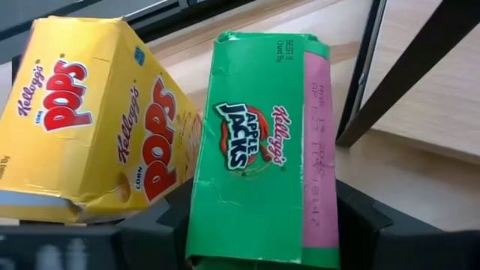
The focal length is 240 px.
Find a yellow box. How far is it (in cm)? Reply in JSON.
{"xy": [100, 124], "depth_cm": 8.4}
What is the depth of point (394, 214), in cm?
6.4
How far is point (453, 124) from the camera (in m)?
0.14
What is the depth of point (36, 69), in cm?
8.2
